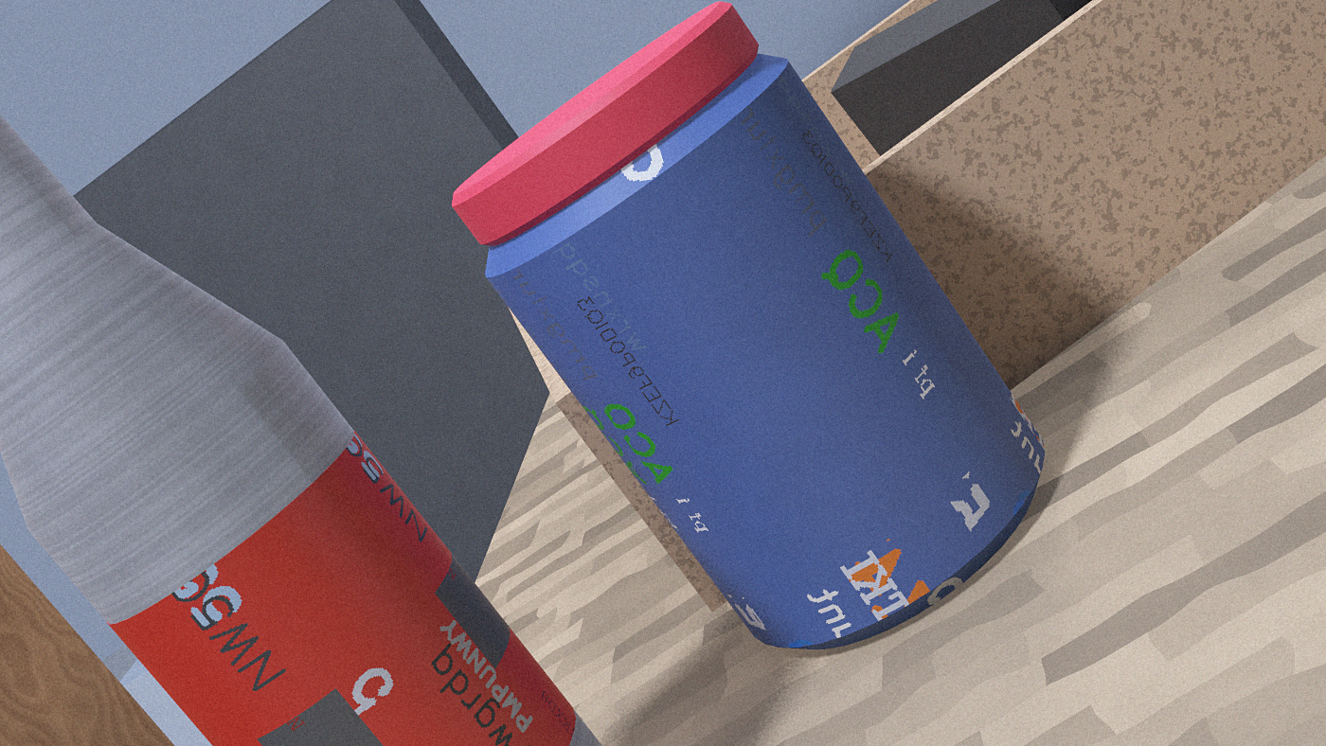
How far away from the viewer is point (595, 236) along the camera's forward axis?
34.2 centimetres

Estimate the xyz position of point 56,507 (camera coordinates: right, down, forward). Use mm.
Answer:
(-110, 24, 288)

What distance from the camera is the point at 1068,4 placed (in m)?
0.509

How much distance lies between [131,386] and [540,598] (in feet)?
0.942

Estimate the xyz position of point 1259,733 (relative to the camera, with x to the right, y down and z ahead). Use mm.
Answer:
(97, 59, 259)

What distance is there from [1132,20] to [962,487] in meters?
0.159

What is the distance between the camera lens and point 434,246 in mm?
2637

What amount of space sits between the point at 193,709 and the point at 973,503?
0.174m

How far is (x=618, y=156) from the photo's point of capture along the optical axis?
339 millimetres

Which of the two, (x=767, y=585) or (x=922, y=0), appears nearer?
(x=767, y=585)

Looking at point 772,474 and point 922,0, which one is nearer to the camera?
point 772,474

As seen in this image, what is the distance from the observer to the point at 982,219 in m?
0.443

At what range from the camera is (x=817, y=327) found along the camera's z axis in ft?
1.144

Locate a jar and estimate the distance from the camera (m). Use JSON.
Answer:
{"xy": [757, 337], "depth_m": 0.346}

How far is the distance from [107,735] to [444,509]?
1.830 meters

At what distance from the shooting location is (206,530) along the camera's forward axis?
287 mm

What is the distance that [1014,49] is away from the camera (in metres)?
0.515

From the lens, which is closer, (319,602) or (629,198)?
(319,602)
